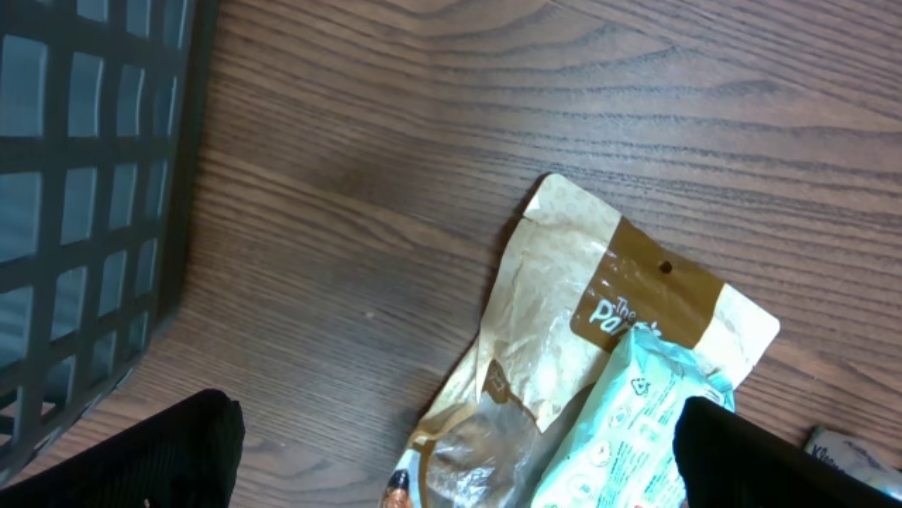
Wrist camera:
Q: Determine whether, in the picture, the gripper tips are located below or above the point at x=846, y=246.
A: Below
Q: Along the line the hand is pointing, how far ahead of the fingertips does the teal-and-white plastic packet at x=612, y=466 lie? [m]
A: 0.078 m
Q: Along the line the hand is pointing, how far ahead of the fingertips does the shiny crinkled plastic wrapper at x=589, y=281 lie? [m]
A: 0.121 m
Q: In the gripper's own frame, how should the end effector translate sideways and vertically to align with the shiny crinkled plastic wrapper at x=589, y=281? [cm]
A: 6.6 cm right, then 3.6 cm down
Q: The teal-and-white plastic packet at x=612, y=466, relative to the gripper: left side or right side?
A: Right
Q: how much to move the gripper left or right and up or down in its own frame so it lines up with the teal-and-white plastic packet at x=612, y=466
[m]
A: 0.076 m right, then 0.111 m down
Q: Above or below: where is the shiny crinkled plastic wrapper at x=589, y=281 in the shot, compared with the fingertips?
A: Above
